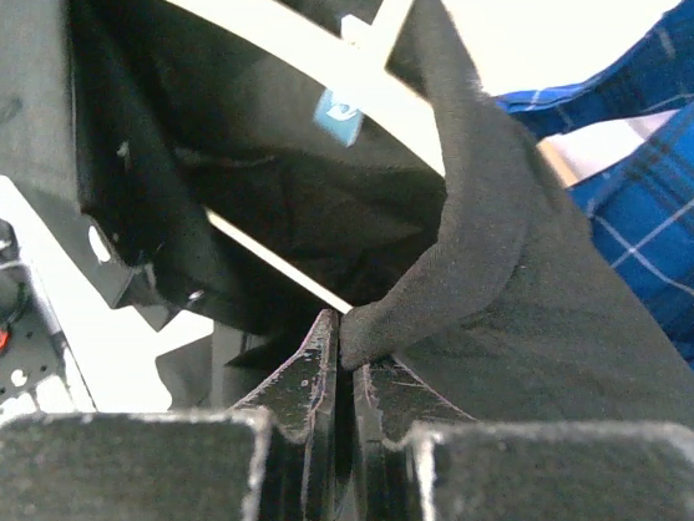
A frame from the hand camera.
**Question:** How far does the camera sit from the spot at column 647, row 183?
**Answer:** ~40.4 cm

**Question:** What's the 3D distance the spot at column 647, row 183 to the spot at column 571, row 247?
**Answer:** ~34.7 cm

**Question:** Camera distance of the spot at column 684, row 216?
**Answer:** ~39.0 cm

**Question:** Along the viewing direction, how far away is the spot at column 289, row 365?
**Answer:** ~9.9 cm

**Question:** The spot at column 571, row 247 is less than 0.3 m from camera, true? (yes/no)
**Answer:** yes

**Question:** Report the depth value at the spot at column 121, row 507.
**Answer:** ~3.1 cm

